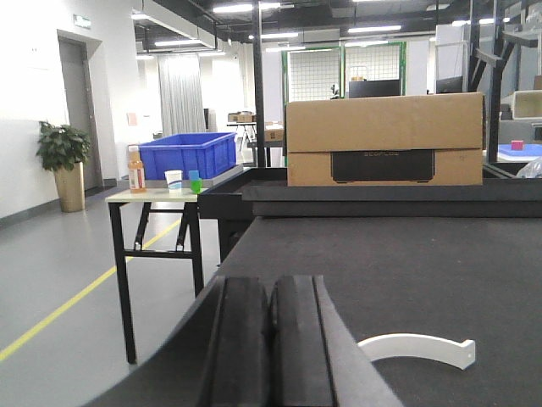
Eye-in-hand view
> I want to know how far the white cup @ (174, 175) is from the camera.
~1889 millimetres
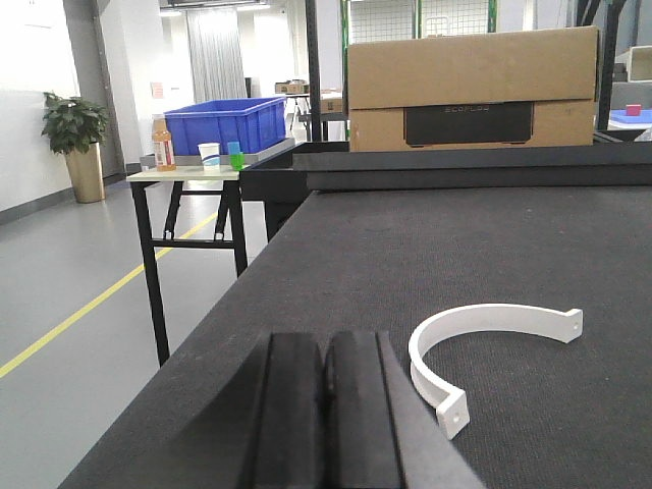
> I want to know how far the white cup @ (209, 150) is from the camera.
~1857 millimetres
